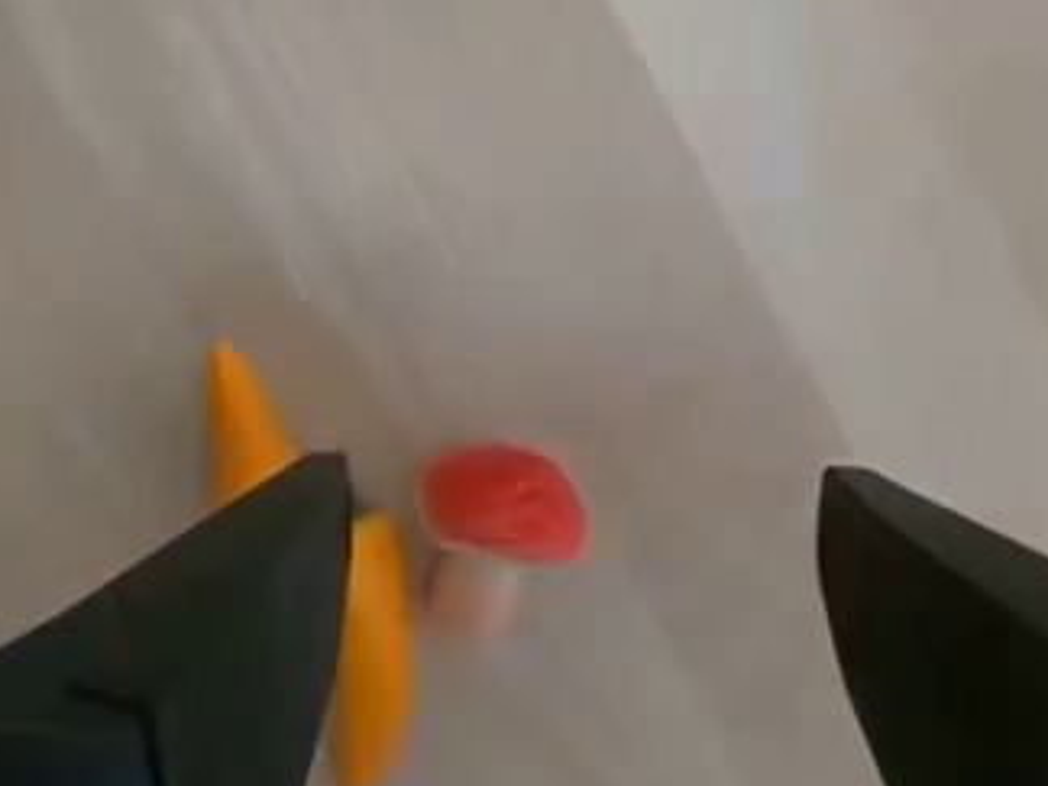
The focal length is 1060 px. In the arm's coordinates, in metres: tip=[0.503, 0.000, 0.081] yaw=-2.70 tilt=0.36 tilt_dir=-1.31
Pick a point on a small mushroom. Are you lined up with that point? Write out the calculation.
Small mushroom: at (502, 509)
Going straight down, the gripper lands at: (526, 421)
Offset right in the picture ≈ -0.006 m
Offset up in the picture ≈ -0.013 m
Picture right, in the arm's axes = (cos(yaw), sin(yaw)) = (cos(-2.70), sin(-2.70)) = (-0.904, -0.427)
Picture up, in the arm's axes = (-sin(yaw), cos(yaw)) = (0.427, -0.904)
Move = offset right × picture right + offset up × picture up = -0.006 × (-0.904, -0.427) + (-0.013) × (0.427, -0.904) = (0.000, 0.014) m
New position = tip + move = (0.503, 0.000) + (0.000, 0.014) = (0.503, 0.014) m
Length of the move = √(0.000² + 0.014²) = 0.014 m
Lined up (within 0.02 m)? 0.014 < 0.02, so yes
